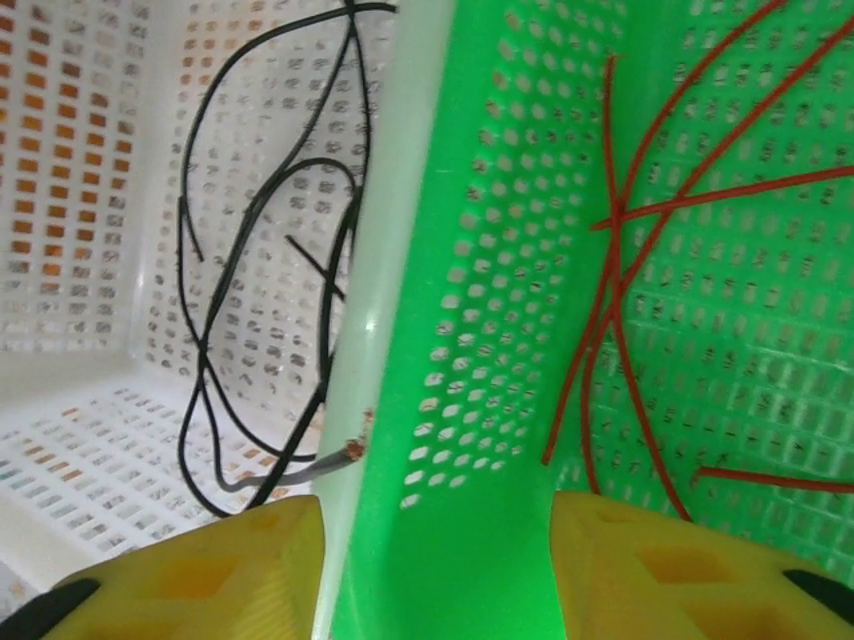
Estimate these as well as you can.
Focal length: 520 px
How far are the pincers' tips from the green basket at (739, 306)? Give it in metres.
0.14 m.
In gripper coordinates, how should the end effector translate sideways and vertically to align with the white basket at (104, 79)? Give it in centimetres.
Left 17 cm; up 7 cm.
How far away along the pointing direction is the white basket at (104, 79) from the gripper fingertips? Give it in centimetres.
24 cm.
